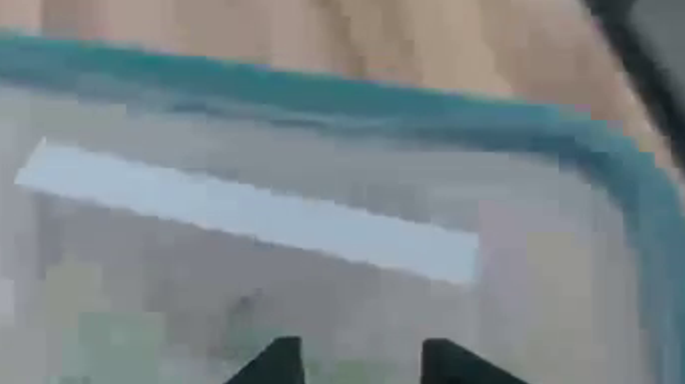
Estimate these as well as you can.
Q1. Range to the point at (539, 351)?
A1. 17.8cm

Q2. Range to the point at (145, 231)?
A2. 18.0cm

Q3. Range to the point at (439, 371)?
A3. 9.3cm

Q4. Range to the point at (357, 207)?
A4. 19.6cm

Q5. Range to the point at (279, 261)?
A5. 18.1cm

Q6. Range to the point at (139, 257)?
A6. 17.5cm

